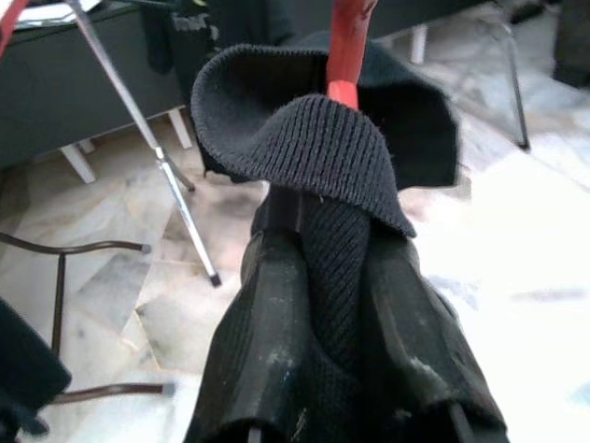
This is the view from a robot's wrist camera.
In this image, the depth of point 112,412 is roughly 0.841m.
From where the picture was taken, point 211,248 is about 1.124m away.
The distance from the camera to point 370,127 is 0.074m.
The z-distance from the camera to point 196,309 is 0.986m.
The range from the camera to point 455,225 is 1.044m.
